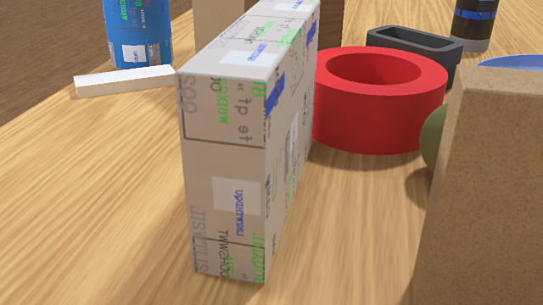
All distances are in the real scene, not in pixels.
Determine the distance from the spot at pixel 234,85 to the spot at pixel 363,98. approximately 17 cm
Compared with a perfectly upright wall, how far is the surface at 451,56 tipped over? approximately 0 deg
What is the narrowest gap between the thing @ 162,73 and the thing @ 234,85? approximately 14 cm
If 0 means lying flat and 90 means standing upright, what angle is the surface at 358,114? approximately 90 deg
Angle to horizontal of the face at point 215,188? approximately 90 deg
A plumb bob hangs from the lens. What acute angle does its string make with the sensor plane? approximately 29 deg
